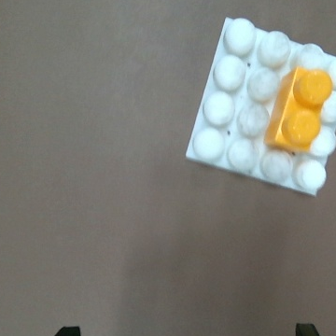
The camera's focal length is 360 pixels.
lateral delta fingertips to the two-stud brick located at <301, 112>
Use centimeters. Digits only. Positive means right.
+7.9
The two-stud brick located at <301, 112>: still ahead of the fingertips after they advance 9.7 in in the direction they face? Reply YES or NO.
NO.
